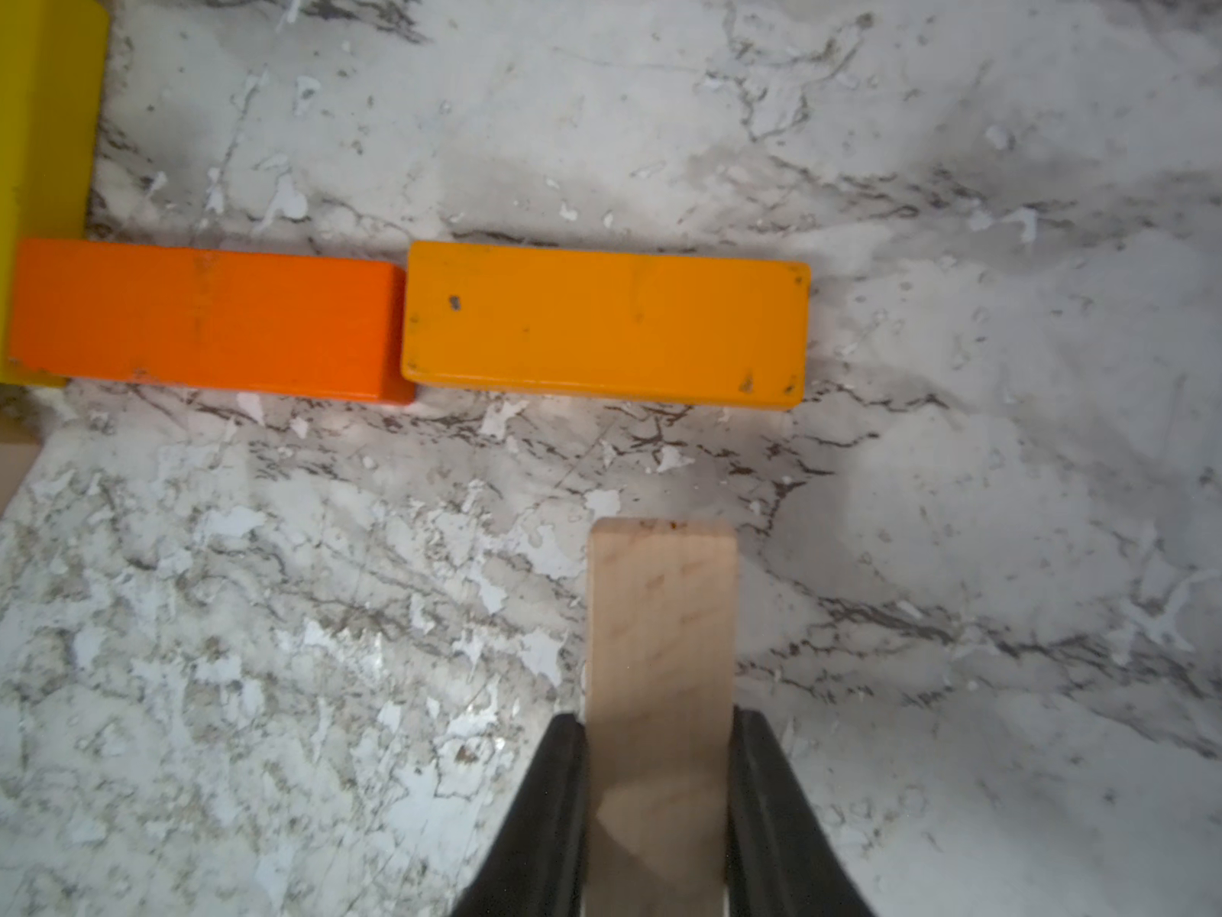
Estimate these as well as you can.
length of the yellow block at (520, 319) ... 8.6 centimeters.
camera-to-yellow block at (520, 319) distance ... 11.1 centimeters.
